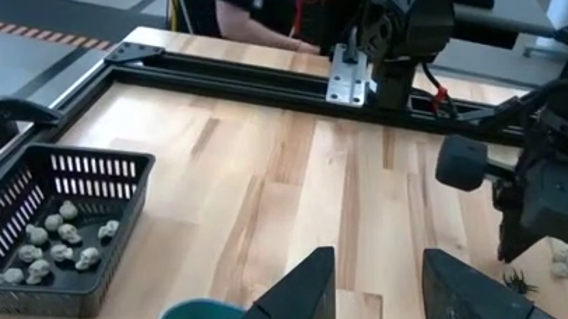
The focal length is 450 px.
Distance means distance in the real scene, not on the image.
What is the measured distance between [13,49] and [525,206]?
2.676 meters

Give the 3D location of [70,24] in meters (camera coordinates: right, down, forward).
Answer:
(-1.177, -0.748, 2.734)

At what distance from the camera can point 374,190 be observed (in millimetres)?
490

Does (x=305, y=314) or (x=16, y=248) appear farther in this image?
(x=16, y=248)

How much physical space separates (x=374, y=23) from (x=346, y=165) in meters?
0.176

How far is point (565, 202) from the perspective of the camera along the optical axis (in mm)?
295

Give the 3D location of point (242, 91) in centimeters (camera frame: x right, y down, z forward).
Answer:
(-5.2, -8.8, 61.3)

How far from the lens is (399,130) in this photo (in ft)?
1.938

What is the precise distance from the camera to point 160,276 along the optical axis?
1.268 feet

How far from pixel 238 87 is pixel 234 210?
0.217m

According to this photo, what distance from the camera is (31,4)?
2914 millimetres

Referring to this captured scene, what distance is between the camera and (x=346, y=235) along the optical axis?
435 millimetres

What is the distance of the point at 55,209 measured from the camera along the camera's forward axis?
1.421 ft

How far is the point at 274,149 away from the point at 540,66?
9.184 feet

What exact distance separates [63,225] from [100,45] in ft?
7.814

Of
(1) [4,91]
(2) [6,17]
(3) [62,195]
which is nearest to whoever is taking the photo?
(3) [62,195]

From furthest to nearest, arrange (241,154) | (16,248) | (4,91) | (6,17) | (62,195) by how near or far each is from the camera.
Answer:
(6,17) → (4,91) → (241,154) → (62,195) → (16,248)

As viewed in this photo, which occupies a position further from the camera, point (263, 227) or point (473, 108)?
point (473, 108)

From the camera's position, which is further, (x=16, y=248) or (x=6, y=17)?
(x=6, y=17)

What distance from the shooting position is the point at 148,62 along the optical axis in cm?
65.7

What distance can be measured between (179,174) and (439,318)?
0.430 metres

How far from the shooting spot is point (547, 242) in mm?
439

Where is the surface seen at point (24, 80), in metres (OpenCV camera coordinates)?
(-1.167, -0.354, 2.233)
